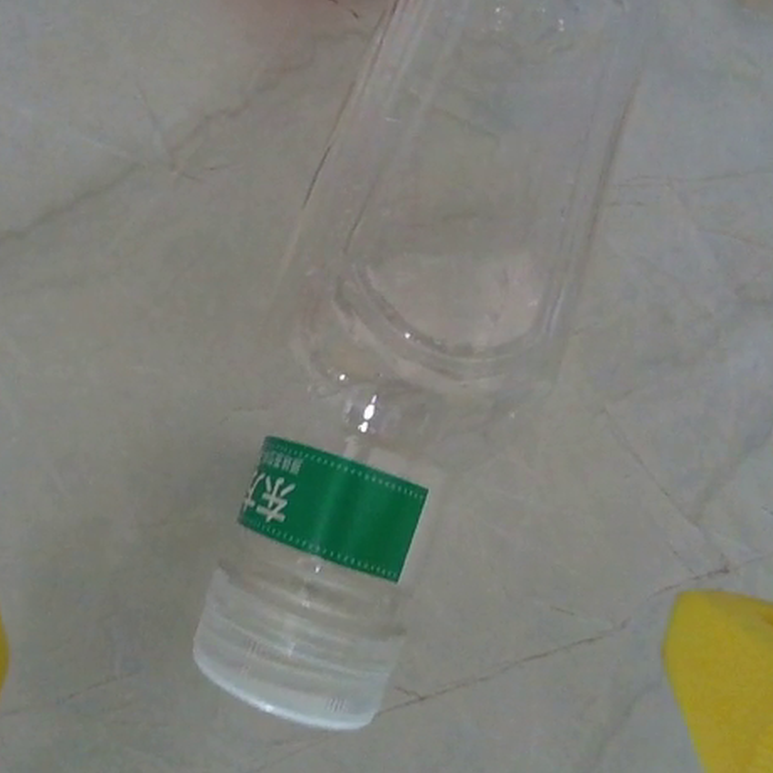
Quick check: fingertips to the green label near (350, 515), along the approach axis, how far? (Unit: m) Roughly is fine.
0.03 meters
